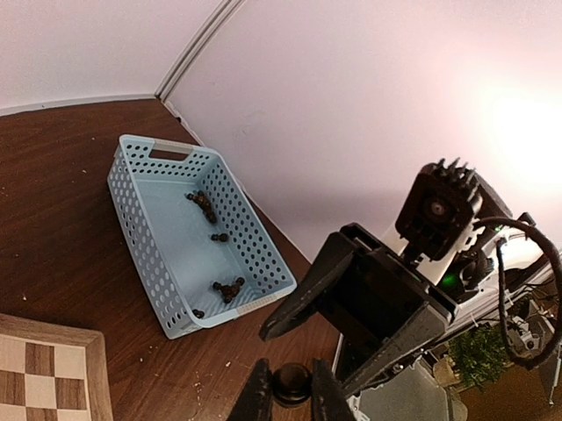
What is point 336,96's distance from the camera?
606 millimetres

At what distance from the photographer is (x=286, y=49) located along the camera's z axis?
598mm

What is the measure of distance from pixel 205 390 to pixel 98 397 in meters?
0.144

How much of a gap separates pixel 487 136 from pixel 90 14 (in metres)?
0.803

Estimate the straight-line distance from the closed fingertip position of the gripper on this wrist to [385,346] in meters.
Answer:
0.071

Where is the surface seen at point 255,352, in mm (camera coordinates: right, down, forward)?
(-51, 202, 416)

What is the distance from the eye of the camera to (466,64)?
0.493 metres

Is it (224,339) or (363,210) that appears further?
(363,210)

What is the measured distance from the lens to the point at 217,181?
0.532 meters

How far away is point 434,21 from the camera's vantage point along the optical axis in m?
0.481

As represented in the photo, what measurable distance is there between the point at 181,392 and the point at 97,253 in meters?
0.203

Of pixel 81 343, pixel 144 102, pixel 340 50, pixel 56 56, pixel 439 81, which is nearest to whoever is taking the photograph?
pixel 81 343

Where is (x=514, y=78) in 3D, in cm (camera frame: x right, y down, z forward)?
(49.0, -30.6, 46.4)

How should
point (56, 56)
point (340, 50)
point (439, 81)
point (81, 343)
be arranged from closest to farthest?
point (81, 343), point (56, 56), point (439, 81), point (340, 50)

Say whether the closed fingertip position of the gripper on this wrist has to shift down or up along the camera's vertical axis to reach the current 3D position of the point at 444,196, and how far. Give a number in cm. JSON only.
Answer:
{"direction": "up", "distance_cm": 6.4}

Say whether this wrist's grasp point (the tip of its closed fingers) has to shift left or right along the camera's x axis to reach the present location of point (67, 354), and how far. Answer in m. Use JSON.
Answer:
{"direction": "left", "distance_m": 0.214}

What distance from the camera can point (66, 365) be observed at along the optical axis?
0.201 m

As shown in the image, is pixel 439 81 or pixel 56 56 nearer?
pixel 56 56

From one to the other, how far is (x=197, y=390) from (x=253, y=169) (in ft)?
1.748

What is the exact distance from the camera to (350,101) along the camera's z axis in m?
0.601

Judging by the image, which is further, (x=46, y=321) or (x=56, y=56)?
(x=56, y=56)

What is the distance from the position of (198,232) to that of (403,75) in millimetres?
520

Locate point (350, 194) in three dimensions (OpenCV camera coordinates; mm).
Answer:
(143, -58, 672)

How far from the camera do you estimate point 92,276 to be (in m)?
0.303

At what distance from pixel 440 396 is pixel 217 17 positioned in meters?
1.249

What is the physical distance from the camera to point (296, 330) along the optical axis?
20.18 inches

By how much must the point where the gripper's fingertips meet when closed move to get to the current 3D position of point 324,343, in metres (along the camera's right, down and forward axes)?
(0.069, 0.191, 0.450)
